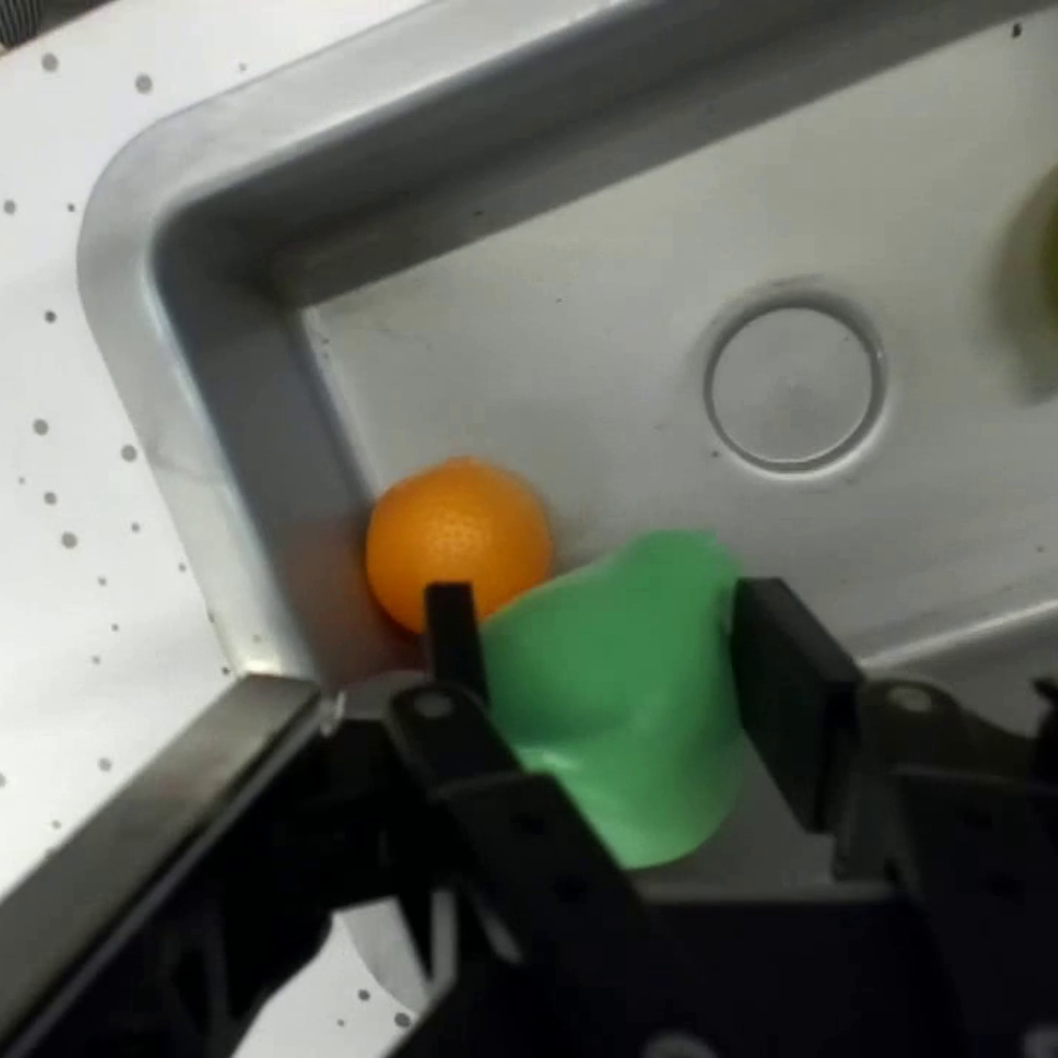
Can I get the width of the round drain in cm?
3.7
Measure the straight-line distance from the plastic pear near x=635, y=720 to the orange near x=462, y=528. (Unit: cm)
8.4
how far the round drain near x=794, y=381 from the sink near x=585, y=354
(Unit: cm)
4.5
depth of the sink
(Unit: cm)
23.9
